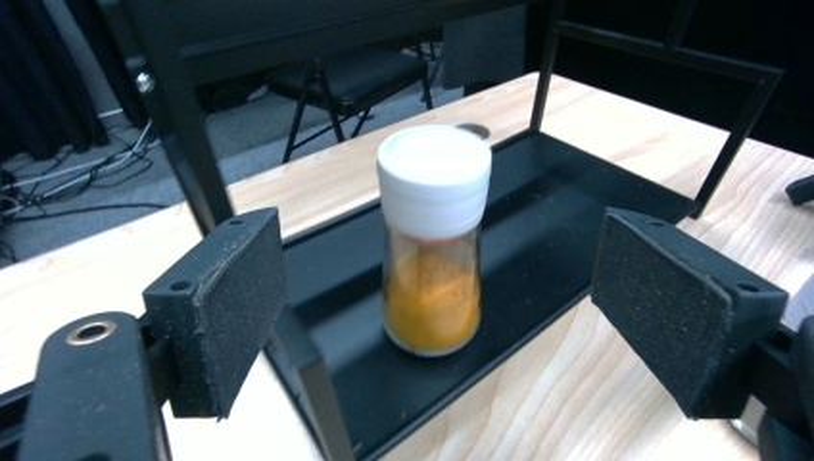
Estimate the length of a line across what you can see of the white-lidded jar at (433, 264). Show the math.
Real size ≈ 14.1 cm
Opposite edges: (433, 125), (433, 356)
Size in pixels = 356 - 125 = 231 px
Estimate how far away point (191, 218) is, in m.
0.418
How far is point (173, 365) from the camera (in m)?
0.070
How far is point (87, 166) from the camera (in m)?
1.681
